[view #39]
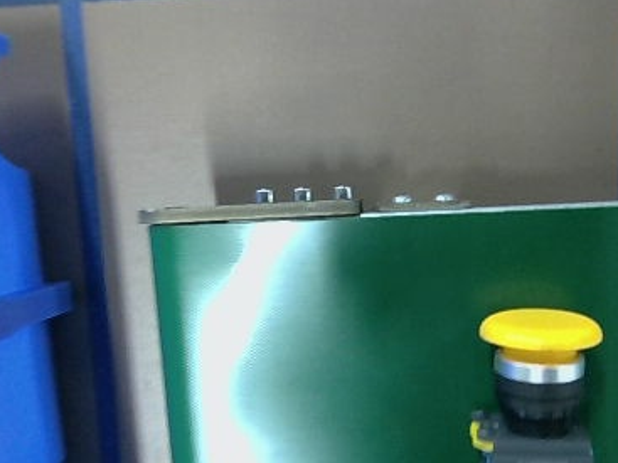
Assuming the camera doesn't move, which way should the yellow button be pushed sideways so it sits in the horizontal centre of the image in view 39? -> left
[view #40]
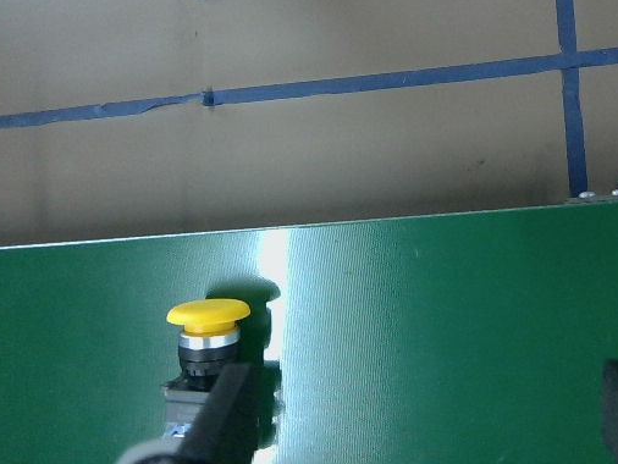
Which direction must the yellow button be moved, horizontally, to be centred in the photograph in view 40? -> right
